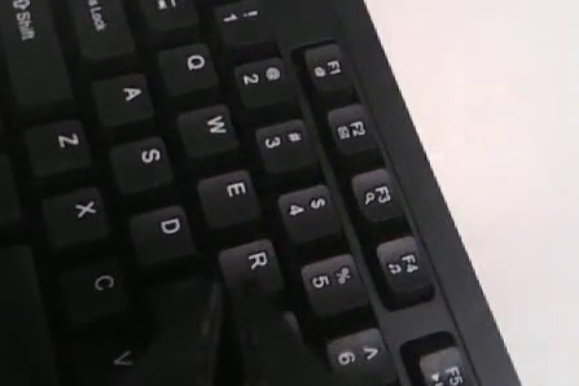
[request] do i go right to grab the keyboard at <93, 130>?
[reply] no
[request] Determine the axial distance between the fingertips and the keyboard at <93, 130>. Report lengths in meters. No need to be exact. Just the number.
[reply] 0.06
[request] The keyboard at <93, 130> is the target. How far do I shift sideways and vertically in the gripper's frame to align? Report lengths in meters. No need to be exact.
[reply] 0.03 to the left; 0.03 up
